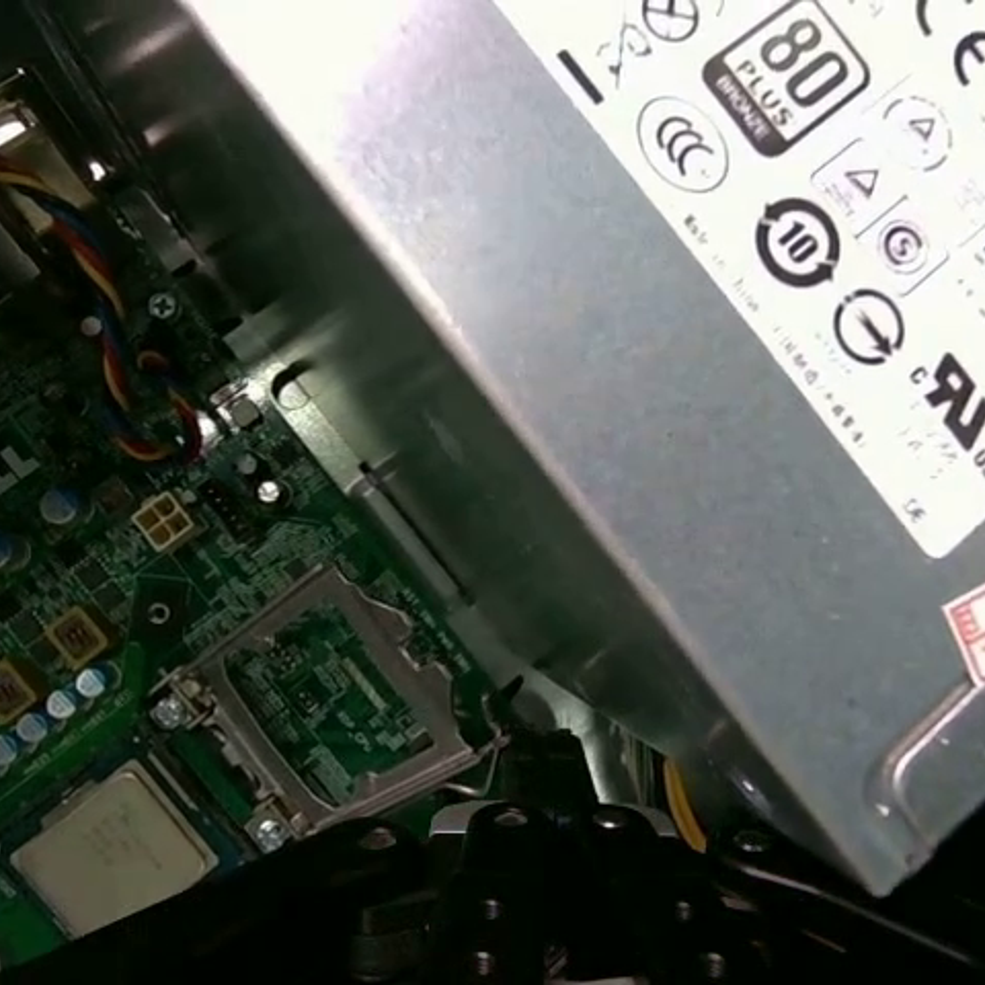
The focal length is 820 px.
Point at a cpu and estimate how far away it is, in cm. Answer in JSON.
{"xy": [109, 842], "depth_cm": 17.5}
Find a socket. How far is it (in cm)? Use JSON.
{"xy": [333, 700], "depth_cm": 19.1}
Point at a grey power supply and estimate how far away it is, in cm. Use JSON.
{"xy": [676, 368], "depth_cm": 5.8}
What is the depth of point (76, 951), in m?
0.08
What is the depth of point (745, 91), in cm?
6.1
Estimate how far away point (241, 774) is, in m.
0.18
